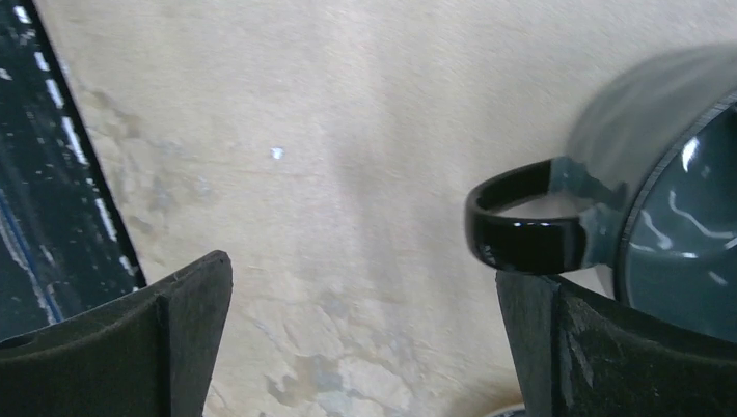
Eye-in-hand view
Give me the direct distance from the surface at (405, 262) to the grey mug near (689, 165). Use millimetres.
118 mm

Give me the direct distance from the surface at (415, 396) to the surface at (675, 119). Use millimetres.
179 mm

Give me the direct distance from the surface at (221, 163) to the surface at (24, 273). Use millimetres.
147 mm

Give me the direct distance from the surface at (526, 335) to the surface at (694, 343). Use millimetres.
51 mm

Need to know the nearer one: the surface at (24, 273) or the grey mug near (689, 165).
The grey mug near (689, 165)

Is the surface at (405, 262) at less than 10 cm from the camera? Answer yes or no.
No

